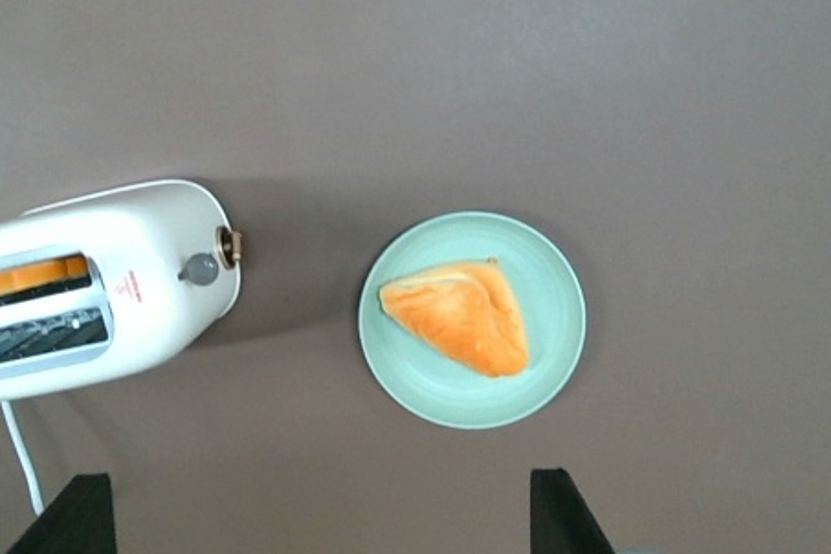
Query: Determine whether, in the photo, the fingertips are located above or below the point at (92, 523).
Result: above
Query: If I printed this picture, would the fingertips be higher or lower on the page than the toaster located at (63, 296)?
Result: lower
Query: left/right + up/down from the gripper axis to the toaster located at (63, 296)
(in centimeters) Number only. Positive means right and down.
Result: -21.9, 4.7
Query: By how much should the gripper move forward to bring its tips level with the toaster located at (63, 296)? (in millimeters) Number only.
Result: 356
